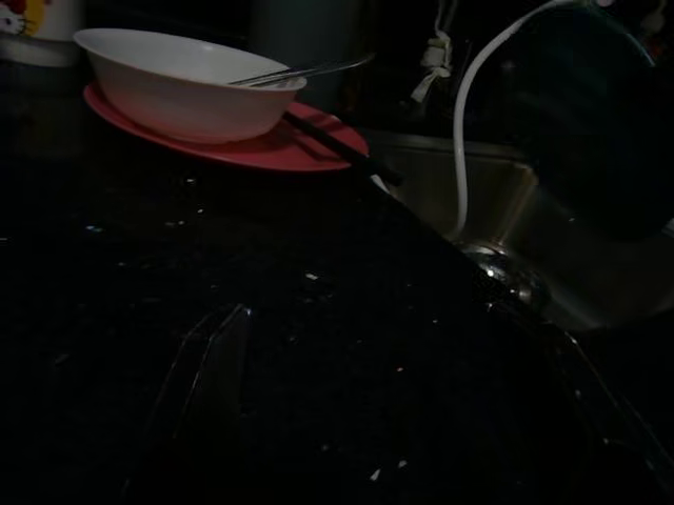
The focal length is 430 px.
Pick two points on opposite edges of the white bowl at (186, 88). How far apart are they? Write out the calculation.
Actual span ≈ 12.4 cm
Edges: (94, 67), (282, 111)
Span in pixels = √((282 - 94)² + (111 - 67)²) = 193 px
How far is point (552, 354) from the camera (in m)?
0.079
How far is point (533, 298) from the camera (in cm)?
69.2
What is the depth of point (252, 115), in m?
0.290
